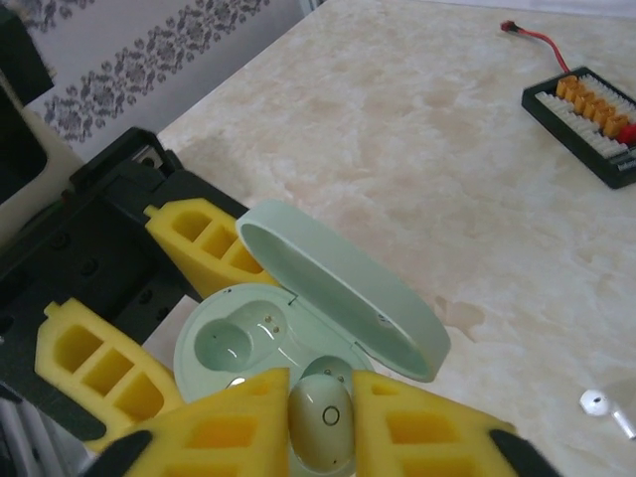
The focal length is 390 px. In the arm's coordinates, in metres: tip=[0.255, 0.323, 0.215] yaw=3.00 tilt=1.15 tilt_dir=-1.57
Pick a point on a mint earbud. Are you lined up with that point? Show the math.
Mint earbud: at (320, 418)
Going straight down, the gripper lands at: (320, 390)
Offset right in the picture ≈ 0.001 m
Offset up in the picture ≈ -0.008 m
Picture right, in the arm's axes = (cos(yaw), sin(yaw)) = (cos(3.00), sin(3.00)) = (-0.990, 0.141)
Picture up, in the arm's axes = (-sin(yaw), cos(yaw)) = (-0.141, -0.990)
Move = offset right × picture right + offset up × picture up = 0.001 × (-0.990, 0.141) + (-0.008) × (-0.141, -0.990) = (0.000, 0.008) m
Goal = tip + move = (0.255, 0.323) + (0.000, 0.008) = (0.255, 0.331) m
Distance to move = √(0.000² + 0.008²) = 0.008 m
Lined up (within 0.02 m)? 0.008 < 0.02, so yes
